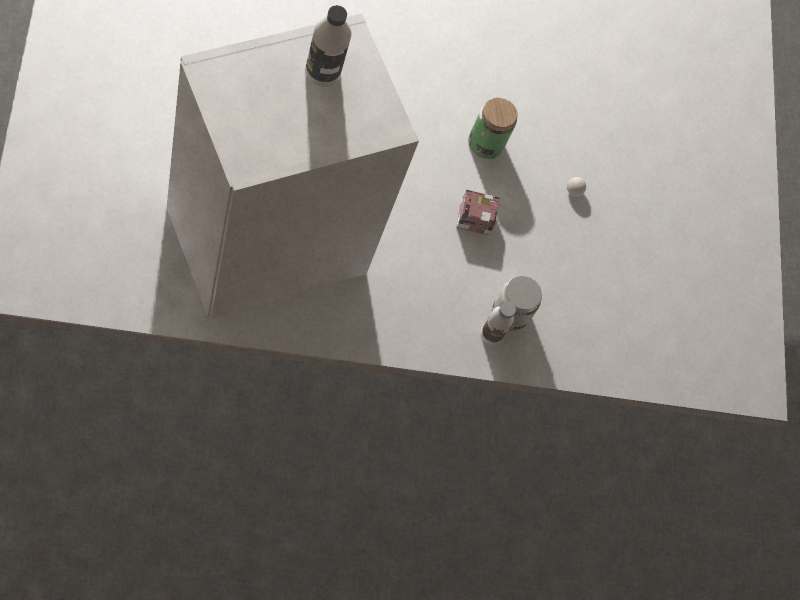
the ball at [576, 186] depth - 302 cm
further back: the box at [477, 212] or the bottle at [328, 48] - the box
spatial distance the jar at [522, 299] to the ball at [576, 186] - 33 cm
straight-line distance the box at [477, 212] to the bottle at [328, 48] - 69 cm
